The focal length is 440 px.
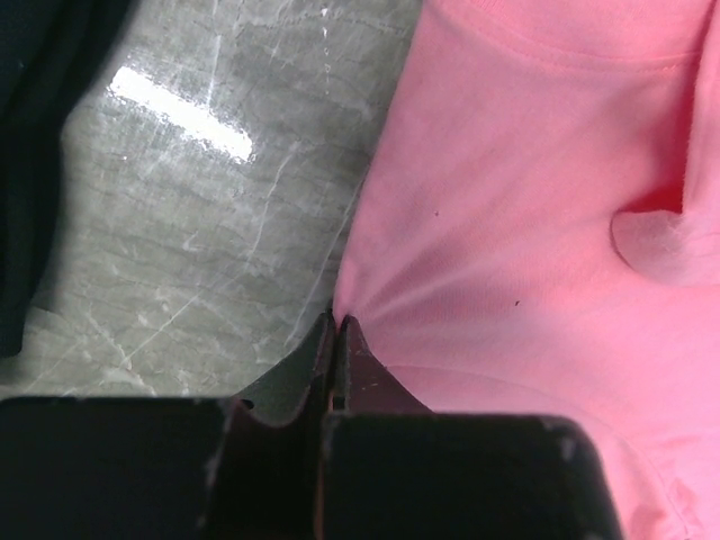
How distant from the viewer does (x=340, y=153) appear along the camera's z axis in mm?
126

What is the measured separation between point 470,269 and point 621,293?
0.06 meters

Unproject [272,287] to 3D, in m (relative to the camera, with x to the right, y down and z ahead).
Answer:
(-0.028, 0.005, 0.146)

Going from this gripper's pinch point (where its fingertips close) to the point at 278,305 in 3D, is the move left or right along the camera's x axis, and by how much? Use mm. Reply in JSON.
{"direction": "left", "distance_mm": 21}

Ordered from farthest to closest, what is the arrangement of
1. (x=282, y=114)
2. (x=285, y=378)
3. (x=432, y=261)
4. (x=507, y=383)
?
(x=507, y=383) > (x=432, y=261) > (x=282, y=114) > (x=285, y=378)

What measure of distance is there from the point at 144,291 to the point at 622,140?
6.08 inches

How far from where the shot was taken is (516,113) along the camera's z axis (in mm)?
121

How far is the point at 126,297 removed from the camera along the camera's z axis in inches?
5.68

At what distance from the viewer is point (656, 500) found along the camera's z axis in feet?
0.70

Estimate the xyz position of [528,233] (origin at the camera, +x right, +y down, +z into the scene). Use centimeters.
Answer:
(5.4, -1.2, 13.9)

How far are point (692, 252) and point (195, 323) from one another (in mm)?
164

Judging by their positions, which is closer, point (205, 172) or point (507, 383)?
point (205, 172)

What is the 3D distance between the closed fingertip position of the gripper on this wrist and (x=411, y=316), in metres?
0.02

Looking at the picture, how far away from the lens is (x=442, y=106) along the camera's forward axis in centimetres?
12.0

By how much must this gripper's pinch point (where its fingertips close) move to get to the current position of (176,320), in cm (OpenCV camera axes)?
(-5.6, -0.2, 0.1)

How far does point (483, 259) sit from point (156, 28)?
0.11 meters

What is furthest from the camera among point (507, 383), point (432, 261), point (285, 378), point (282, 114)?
point (507, 383)

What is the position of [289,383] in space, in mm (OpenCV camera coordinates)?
(-14, 22, 88)

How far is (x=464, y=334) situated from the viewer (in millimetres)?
156

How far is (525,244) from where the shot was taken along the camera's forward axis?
14.1 centimetres

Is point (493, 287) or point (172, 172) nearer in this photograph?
point (172, 172)

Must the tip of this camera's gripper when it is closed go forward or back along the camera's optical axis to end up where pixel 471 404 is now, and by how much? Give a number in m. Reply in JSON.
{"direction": "forward", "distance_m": 0.024}

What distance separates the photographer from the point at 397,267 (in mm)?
143

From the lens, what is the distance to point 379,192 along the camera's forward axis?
0.431ft

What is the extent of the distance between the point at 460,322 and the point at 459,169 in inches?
2.13
